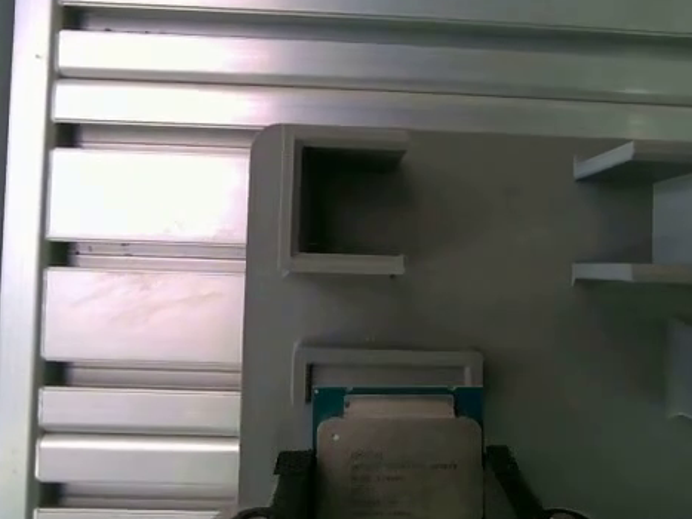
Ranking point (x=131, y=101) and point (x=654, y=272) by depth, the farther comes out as point (x=131, y=101).
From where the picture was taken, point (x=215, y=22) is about 20 centimeters away.
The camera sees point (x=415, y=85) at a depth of 20 centimeters.
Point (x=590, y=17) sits 20 centimeters from the camera.
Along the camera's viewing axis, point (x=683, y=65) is 20 centimeters out.
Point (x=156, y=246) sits 20 centimeters from the camera.
